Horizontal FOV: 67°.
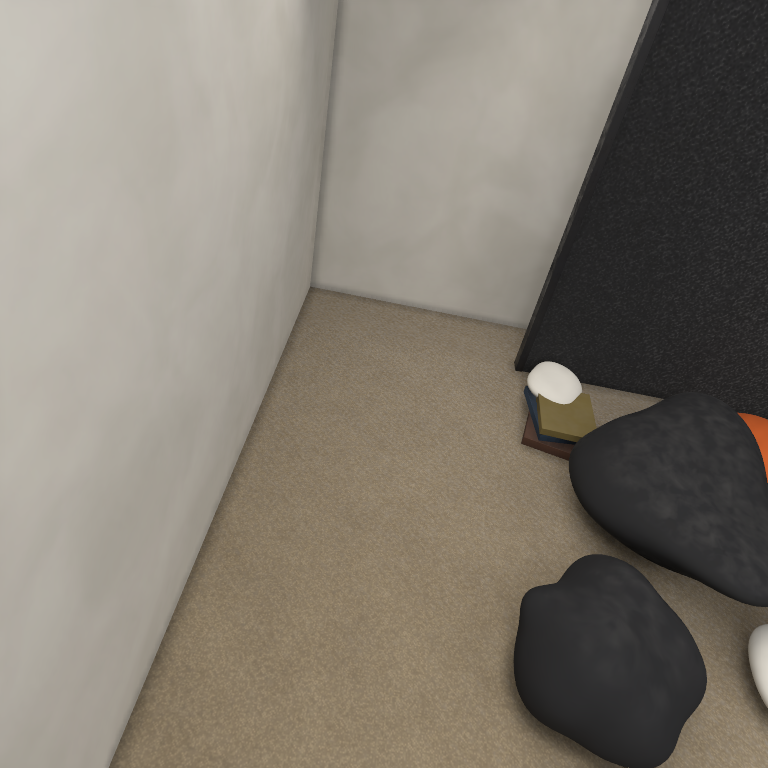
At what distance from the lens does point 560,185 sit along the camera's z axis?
2.24 metres

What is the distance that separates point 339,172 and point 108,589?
1821mm

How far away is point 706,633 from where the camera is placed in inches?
61.09

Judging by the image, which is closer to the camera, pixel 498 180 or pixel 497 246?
pixel 498 180

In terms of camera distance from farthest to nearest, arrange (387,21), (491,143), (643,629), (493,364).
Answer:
(493,364), (491,143), (387,21), (643,629)

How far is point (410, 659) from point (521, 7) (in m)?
2.01

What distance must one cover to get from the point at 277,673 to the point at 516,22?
6.824 ft

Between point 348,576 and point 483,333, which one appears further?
point 483,333

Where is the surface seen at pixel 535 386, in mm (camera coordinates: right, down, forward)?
(561, 9, 2138)

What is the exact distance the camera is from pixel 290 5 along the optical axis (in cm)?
134.7

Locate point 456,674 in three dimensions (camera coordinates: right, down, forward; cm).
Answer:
(17.0, 68.0, 135.3)

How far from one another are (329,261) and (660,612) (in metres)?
1.83

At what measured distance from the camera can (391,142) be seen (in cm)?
220.8

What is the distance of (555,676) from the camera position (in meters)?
1.21

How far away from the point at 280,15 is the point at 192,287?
2.269 feet

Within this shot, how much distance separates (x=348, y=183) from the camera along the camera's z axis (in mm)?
2320

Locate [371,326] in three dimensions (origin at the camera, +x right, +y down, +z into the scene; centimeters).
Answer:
(-5.3, -24.4, 245.0)

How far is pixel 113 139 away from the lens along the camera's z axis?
677mm

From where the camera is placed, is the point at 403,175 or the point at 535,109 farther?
the point at 403,175

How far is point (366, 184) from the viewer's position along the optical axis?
91.16 inches

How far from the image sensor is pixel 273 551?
5.007 ft

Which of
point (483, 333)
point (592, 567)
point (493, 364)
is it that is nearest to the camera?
point (592, 567)

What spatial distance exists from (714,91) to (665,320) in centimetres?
78.4
